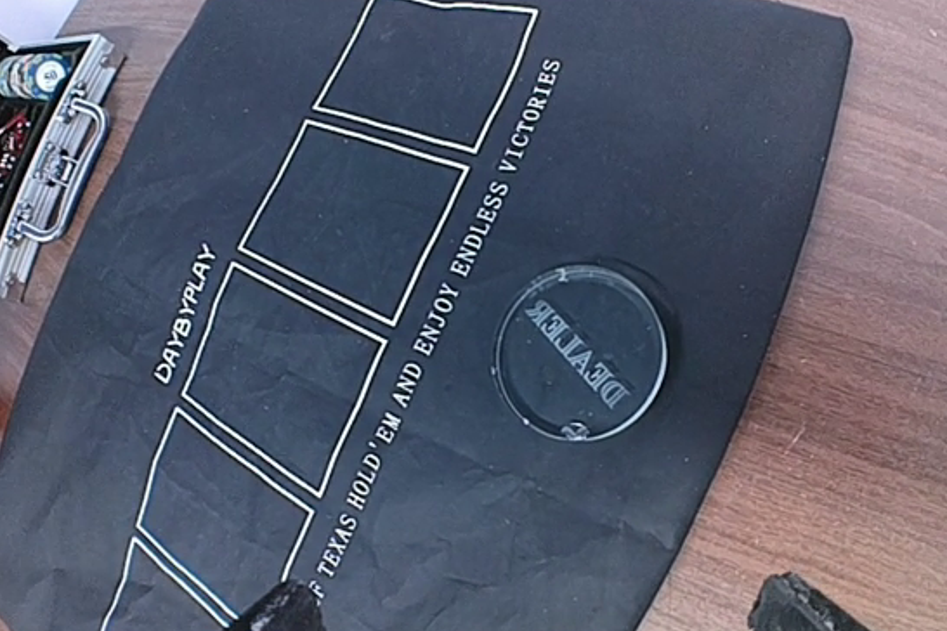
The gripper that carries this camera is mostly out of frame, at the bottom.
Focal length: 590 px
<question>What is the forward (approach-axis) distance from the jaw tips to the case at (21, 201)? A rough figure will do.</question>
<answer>Approx. 24 cm.</answer>
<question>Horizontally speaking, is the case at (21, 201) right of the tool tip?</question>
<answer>No.</answer>
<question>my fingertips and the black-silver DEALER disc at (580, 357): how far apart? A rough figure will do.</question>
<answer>Approx. 11 cm.</answer>
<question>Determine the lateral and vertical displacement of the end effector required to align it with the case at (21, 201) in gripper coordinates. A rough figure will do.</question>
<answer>35 cm to the left, 3 cm up.</answer>
